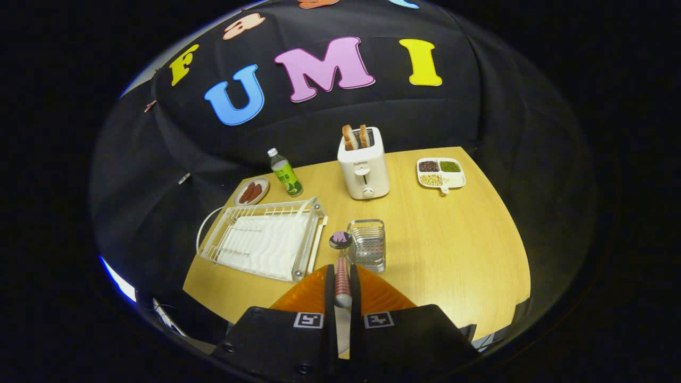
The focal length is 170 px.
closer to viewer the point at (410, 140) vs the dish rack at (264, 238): the dish rack at (264, 238)
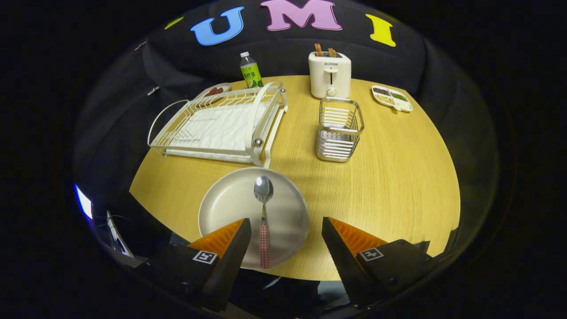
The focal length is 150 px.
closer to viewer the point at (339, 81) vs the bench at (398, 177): the bench at (398, 177)
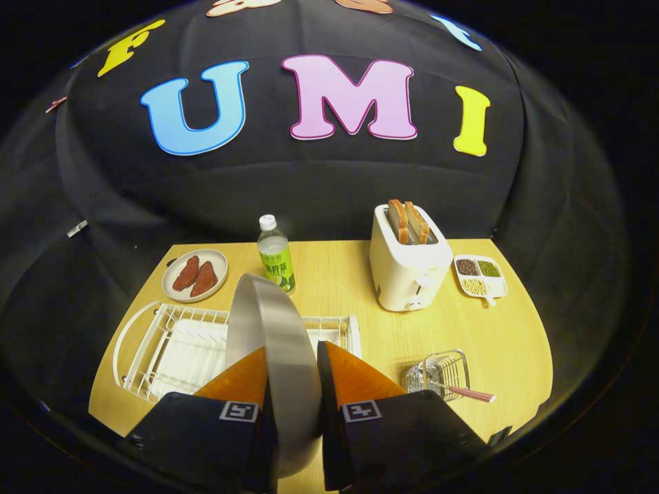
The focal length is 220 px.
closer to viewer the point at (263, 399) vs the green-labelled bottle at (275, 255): the point at (263, 399)
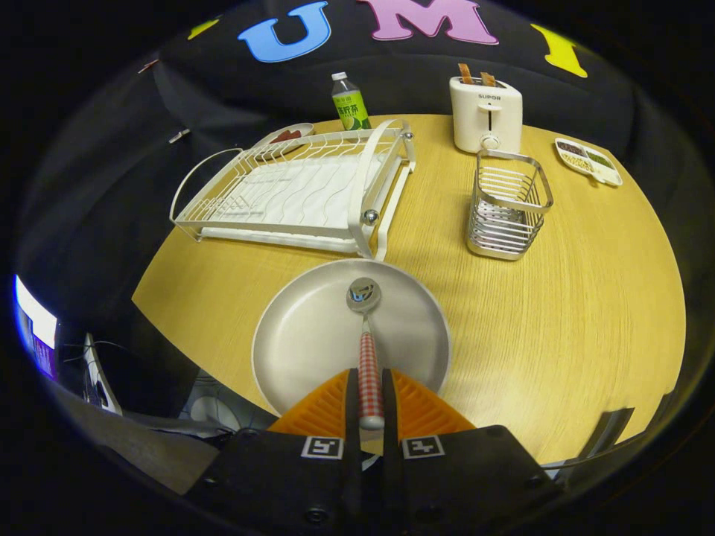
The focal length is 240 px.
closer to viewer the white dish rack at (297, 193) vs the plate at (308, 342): the plate
